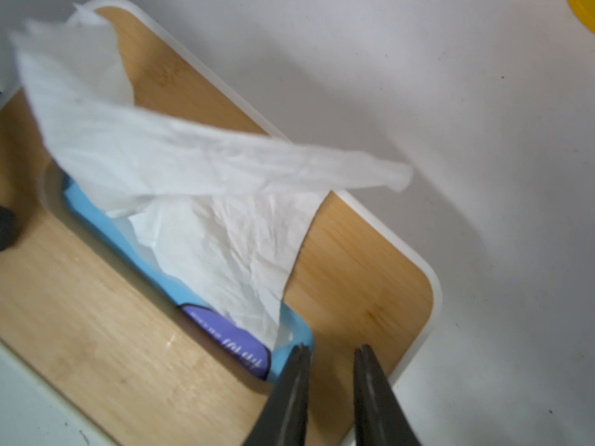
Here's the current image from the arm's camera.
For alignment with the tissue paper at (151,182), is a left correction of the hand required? Yes.
